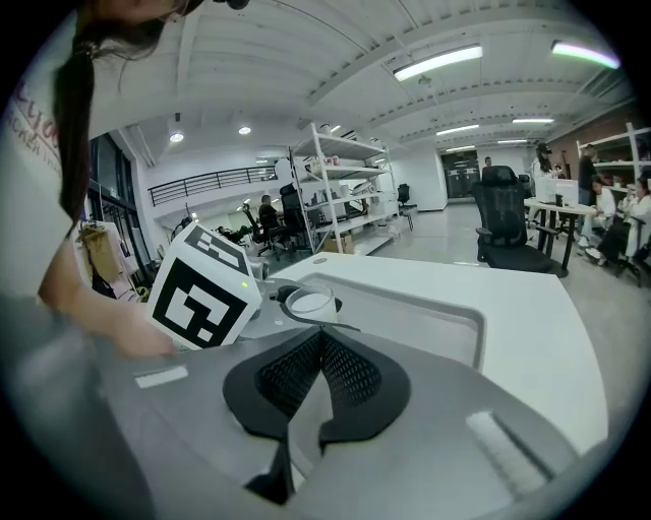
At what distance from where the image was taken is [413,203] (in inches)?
219.22

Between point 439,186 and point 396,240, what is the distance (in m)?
3.980

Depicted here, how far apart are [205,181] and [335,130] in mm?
5784

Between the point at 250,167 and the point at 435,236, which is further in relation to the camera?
the point at 250,167

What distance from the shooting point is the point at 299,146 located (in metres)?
1.692

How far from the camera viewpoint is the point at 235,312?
0.300ft

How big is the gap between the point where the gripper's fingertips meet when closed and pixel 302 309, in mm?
60

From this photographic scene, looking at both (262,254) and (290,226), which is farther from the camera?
(262,254)

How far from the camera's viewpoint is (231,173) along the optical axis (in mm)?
5694

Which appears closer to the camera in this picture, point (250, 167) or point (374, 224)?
point (374, 224)

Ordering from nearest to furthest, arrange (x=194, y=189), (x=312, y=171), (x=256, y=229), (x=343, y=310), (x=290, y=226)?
1. (x=343, y=310)
2. (x=312, y=171)
3. (x=290, y=226)
4. (x=256, y=229)
5. (x=194, y=189)

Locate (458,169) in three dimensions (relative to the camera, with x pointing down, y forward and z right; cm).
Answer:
(-361.6, 456.9, 539.4)

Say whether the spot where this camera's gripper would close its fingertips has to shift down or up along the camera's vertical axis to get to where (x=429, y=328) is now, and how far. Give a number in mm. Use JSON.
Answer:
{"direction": "down", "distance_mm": 35}

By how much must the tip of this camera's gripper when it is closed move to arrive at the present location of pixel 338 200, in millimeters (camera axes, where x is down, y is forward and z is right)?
(-727, 1636, 155)

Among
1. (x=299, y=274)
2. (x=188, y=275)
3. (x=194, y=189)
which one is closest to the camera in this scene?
(x=188, y=275)

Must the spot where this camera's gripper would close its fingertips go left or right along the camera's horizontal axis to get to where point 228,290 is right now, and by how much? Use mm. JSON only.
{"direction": "left", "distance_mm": 56}

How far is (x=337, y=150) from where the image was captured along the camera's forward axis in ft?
6.846

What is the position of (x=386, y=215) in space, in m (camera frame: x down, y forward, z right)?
(-0.746, 2.576, 1.072)

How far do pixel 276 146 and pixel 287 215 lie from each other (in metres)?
6.845

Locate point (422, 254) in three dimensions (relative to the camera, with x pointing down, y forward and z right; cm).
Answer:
(-5.0, 212.1, 148.1)

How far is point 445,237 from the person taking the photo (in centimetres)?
252.5

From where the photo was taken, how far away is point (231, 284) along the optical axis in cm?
9.0

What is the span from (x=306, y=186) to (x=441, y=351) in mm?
2580

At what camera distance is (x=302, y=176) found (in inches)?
78.40

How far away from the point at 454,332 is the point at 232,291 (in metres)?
0.229

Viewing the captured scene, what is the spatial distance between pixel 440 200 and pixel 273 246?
19.834 ft

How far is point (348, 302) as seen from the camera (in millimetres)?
259
